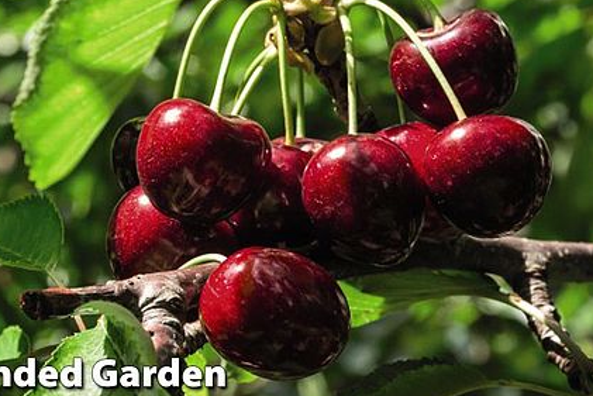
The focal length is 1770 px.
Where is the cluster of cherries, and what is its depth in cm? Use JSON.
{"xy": [323, 196], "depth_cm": 29.1}
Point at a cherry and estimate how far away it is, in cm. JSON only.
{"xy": [275, 313], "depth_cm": 27.8}
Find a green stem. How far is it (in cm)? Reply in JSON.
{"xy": [382, 24], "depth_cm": 34.9}
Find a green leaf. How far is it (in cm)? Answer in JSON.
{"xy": [103, 38], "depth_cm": 37.5}
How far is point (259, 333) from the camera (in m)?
0.280
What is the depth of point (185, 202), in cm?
29.2
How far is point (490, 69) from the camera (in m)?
0.317
